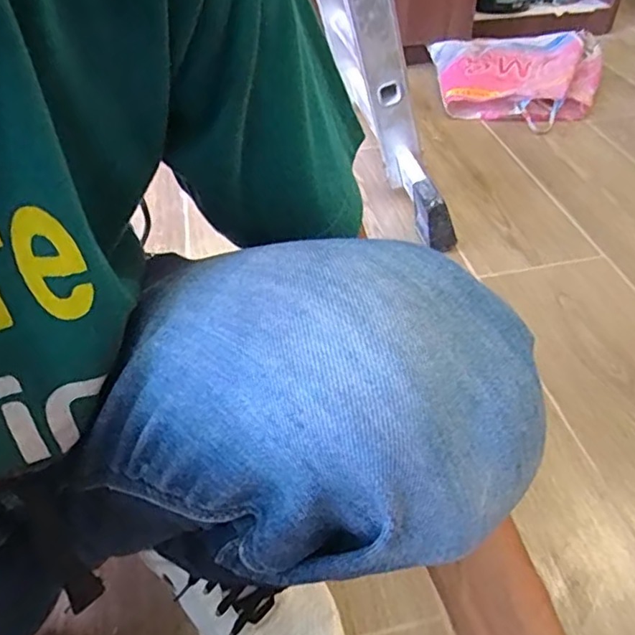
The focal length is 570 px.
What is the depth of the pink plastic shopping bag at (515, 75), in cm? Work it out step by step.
Edge pixels: (438, 86), (602, 73)
Real size ≈ 36.5 cm
Apparent size = sqrt((602 - 438)^2 + (86 - 73)^2) = 165 px
Distance = focal length * real size / apparent size = 570 * 36.5 / 165 = 126.1 cm
